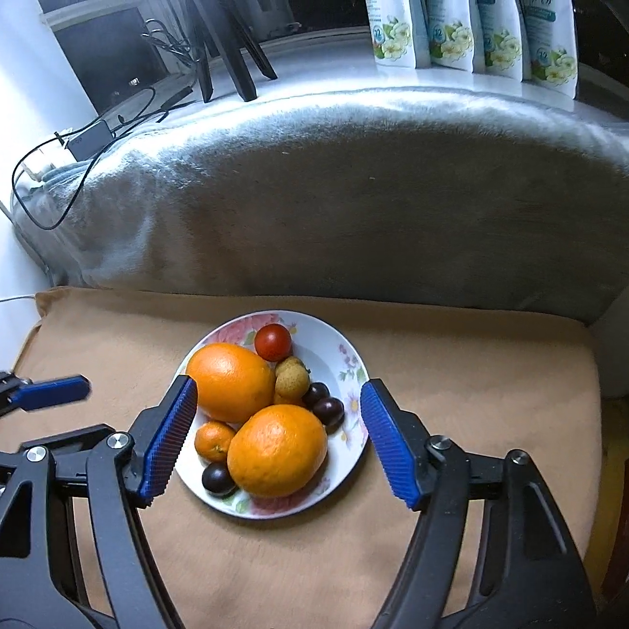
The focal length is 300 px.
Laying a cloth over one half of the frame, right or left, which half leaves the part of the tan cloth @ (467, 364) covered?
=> Right.
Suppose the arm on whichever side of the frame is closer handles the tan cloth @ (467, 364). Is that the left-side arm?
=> No.
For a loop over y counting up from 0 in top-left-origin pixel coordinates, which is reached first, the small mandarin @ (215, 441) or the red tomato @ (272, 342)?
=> The red tomato.
